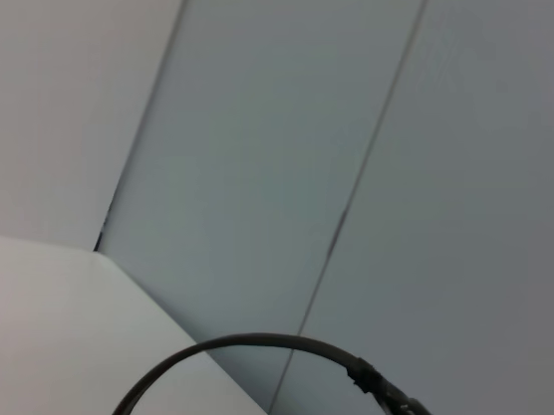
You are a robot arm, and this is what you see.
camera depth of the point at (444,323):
18 in
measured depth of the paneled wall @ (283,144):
25 in
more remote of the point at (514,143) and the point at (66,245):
The point at (66,245)
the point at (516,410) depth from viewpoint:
16 in
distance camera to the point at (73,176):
31 in
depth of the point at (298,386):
22 in
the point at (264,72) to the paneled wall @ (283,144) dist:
4 in
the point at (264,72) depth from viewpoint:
27 in
